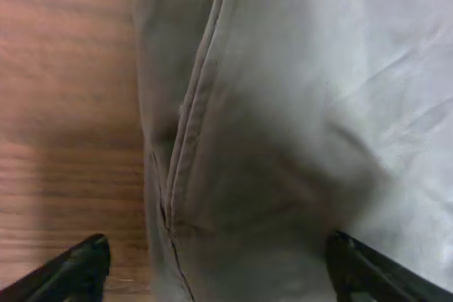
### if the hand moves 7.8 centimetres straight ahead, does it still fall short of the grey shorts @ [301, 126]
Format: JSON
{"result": false}

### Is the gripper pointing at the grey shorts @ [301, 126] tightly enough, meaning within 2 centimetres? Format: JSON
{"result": false}

